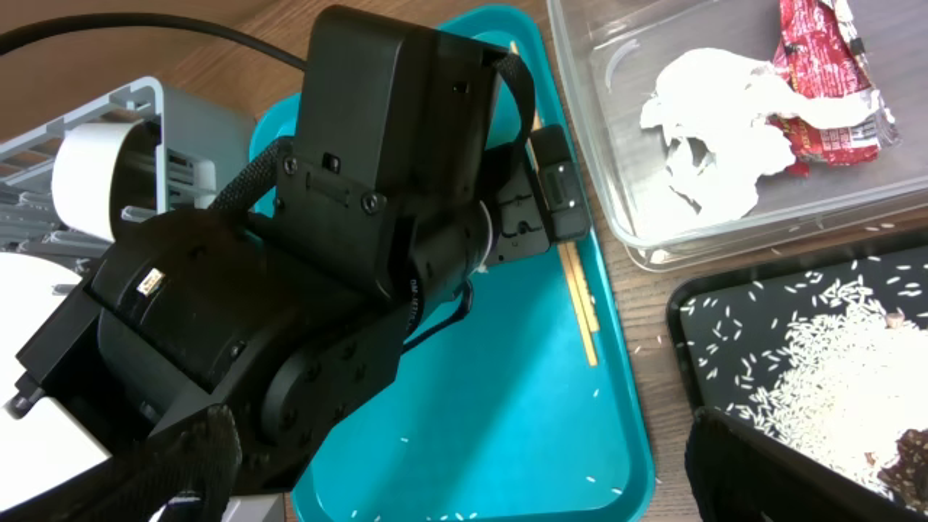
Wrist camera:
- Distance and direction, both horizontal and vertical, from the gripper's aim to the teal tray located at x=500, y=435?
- 3.0 cm right and 20.1 cm down in the gripper frame.
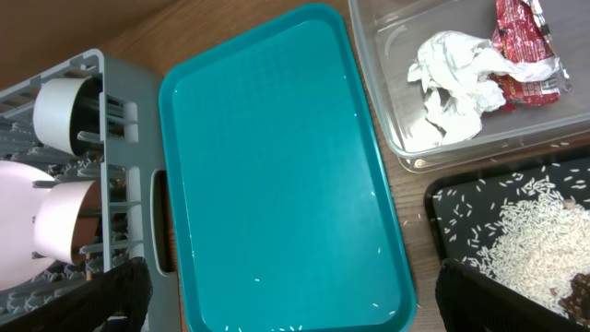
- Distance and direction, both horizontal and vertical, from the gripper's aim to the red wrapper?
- 21.4 cm right and 6.0 cm up in the gripper frame.
